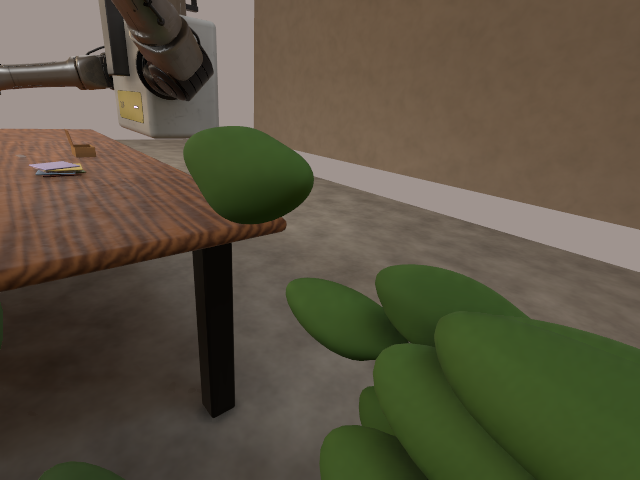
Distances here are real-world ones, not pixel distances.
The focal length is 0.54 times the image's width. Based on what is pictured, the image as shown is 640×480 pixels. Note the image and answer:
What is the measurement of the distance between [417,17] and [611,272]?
4908mm

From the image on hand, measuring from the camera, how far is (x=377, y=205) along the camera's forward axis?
173.69 inches

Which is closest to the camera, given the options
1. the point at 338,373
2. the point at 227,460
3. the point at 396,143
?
the point at 227,460

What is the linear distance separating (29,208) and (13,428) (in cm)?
81.2

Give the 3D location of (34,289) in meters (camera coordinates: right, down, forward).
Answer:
(-1.682, 0.292, 2.083)

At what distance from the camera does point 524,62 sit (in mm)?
4780

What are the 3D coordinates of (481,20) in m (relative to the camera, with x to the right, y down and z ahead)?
(2.320, -3.153, 5.078)

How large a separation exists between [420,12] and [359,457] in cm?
681.9

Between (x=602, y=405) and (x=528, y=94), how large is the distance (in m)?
5.680

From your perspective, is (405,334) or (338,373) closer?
(405,334)

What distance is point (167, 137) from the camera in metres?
0.863

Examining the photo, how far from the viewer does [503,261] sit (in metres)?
2.995

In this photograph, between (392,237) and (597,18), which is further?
(597,18)

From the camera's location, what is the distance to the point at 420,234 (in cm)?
349.6

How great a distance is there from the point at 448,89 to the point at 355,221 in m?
3.346

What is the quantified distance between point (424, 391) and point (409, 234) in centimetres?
322.4

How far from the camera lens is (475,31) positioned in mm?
5166

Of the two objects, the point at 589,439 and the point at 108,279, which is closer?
the point at 589,439

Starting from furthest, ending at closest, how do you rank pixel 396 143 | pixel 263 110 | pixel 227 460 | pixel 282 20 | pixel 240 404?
pixel 263 110, pixel 282 20, pixel 396 143, pixel 240 404, pixel 227 460

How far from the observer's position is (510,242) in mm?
3462

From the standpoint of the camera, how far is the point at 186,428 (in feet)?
4.238

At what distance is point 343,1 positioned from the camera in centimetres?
683.6

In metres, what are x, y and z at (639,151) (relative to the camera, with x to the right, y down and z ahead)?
(3.699, -1.025, 4.093)
